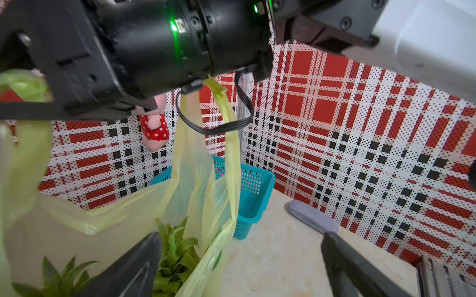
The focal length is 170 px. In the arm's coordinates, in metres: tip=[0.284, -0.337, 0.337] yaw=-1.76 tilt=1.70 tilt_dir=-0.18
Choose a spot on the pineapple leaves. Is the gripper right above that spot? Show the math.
Pineapple leaves: at (180, 249)
Going straight down, the gripper lands: below the image
Gap right in the image: about -0.073 m
Gap up in the image: about 0.102 m
Image right, in the arm's axes = (cos(yaw), sin(yaw)) = (cos(-1.76), sin(-1.76)) = (-0.188, -0.982)
Image up, in the arm's axes = (-sin(yaw), cos(yaw)) = (0.982, -0.188)
Move = gap right * image right + gap up * image up = -0.073 * (-0.188, -0.982) + 0.102 * (0.982, -0.188) = (0.114, 0.053) m
Goal = tip + move = (0.284, -0.337) + (0.114, 0.053) = (0.398, -0.284) m
Length of the move = sqrt(0.114^2 + 0.053^2) = 0.126 m
Lined up (within 0.02 m)? 0.126 >= 0.02, so no
